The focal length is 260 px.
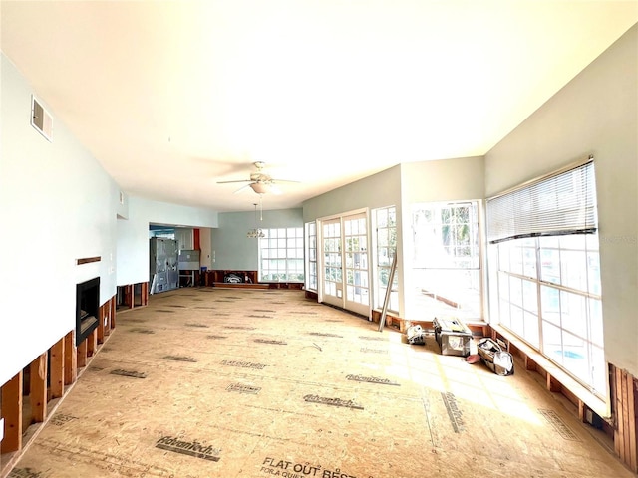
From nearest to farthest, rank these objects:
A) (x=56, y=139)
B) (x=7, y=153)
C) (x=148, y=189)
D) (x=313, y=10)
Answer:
(x=313, y=10) < (x=7, y=153) < (x=56, y=139) < (x=148, y=189)

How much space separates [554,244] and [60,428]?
4.57 metres

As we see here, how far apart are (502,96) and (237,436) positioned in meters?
3.52

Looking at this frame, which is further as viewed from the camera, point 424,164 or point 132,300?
point 132,300

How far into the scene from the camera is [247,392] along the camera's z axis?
2512 mm

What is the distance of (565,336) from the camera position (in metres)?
2.36

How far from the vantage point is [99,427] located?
2.06 metres

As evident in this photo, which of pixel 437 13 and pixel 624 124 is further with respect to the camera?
pixel 624 124

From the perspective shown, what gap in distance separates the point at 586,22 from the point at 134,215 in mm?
7607

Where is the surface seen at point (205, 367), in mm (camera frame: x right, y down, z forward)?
(-1341, 1530, 3049)

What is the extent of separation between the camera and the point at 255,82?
191 cm

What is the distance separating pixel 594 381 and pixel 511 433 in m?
0.81

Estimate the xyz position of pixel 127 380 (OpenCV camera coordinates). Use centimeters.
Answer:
(-208, 154, 278)

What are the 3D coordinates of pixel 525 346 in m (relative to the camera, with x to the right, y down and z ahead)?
(2.35, 1.22, 2.92)

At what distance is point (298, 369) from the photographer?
2979mm

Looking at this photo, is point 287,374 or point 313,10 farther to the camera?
point 287,374

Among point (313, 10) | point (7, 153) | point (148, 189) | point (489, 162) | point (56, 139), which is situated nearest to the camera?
point (313, 10)

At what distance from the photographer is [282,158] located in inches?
144

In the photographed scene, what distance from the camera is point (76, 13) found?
1314 mm

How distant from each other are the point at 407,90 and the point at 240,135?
175cm

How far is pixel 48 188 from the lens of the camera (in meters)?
2.08

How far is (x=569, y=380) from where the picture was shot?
7.30ft

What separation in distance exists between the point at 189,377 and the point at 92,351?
1.69 meters
